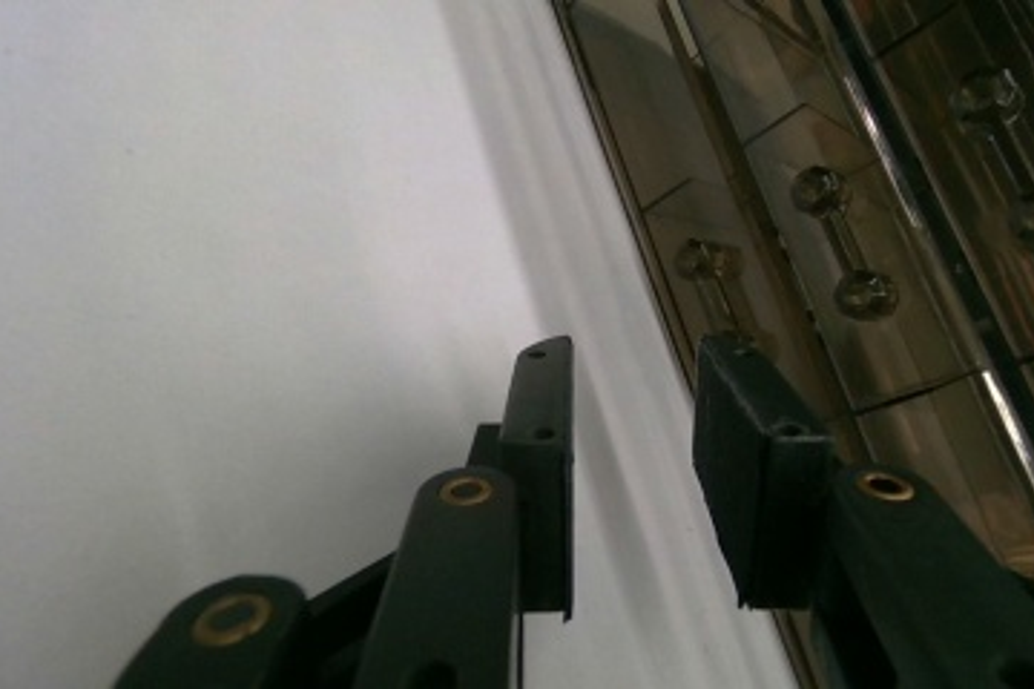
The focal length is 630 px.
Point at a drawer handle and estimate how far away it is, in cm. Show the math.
Location: (863, 294)
Endpoints: (805, 170), (876, 318)
Apparent size = √((876 - 805)² + (318 - 170)²) = 164 px
Actual size ≈ 3.5 cm
Distance = focal length · actual size / apparent size = 630 · 3.5 / 164 = 13.4 cm
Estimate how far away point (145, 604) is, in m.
0.07
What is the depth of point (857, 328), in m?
0.14
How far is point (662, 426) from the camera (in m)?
0.16
